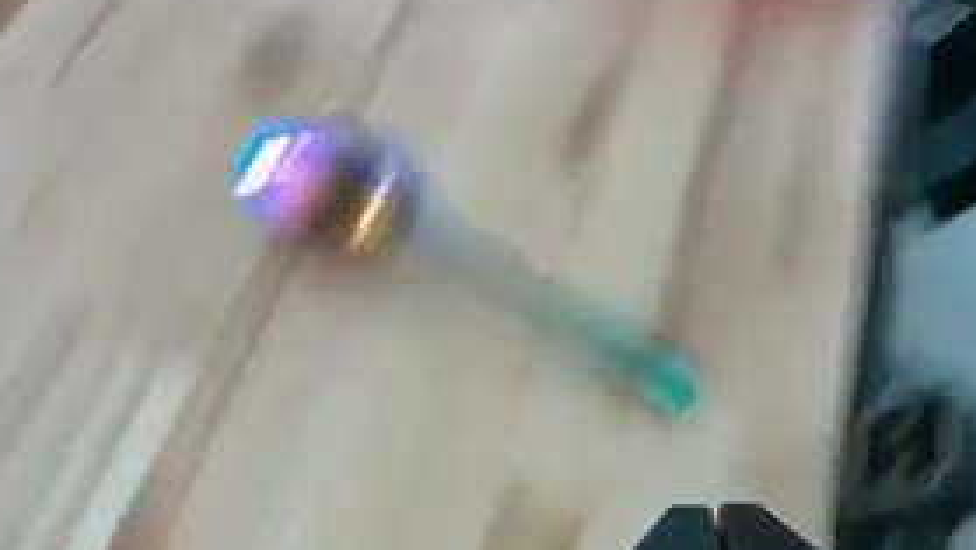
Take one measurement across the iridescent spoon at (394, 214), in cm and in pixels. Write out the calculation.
Physical size ≈ 14.9 cm
Edges: (247, 147), (648, 331)
Size in pixels = sqrt((648 - 247)^2 + (331 - 147)^2) = 441 px
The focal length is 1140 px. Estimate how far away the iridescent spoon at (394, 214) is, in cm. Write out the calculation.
Distance = focal length * physical size / size in pixels = 1140 * 14.9 / 441 = 38.5 cm
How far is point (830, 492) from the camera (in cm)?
43.5
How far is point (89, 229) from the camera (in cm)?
30.1
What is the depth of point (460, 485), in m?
0.339
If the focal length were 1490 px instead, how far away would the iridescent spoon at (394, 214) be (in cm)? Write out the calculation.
Distance = focal length * physical size / size in pixels = 1490 * 14.9 / 441 = 50.3 cm
